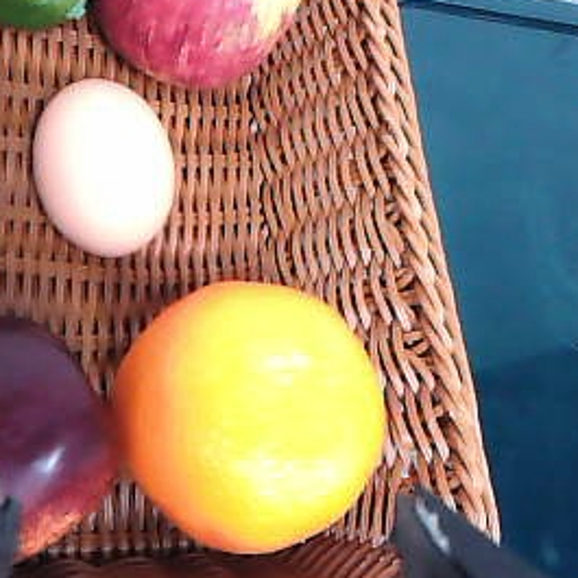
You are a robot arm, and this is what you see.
What width must the gripper clear to close on the orange near 247,389 (centimetres)? Number only. -> 7.3
